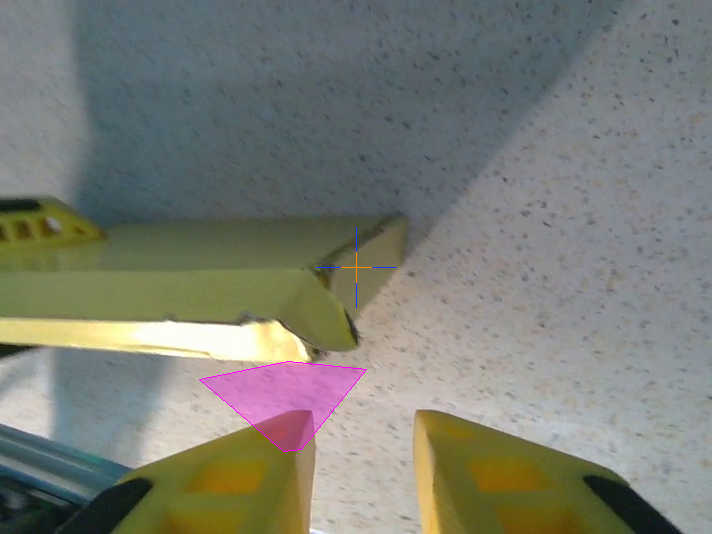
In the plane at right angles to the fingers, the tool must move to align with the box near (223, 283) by 4.3 cm left and 0.9 cm up.
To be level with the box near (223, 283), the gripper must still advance 5.1 cm.
